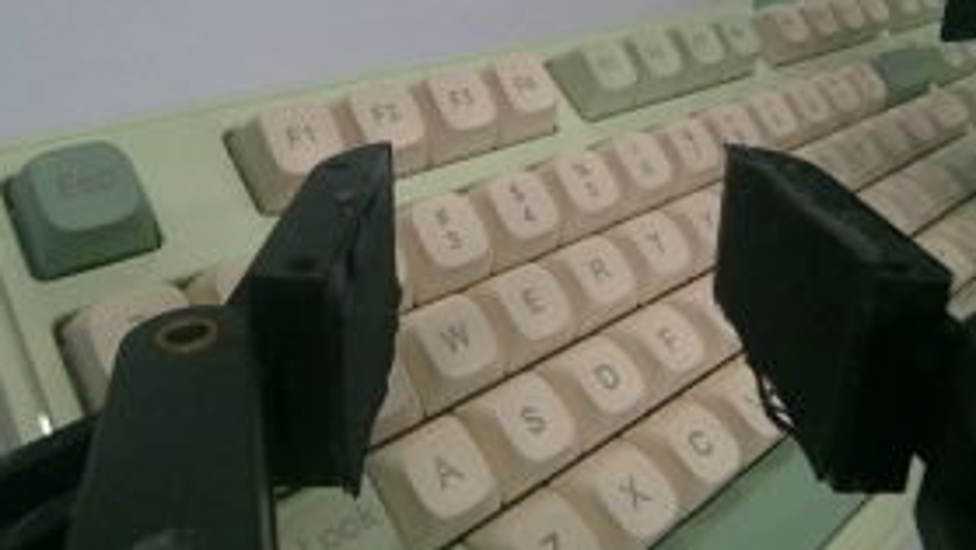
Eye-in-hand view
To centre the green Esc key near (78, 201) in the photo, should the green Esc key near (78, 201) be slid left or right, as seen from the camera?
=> Right.
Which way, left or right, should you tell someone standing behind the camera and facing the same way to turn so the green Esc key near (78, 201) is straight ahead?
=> Left.
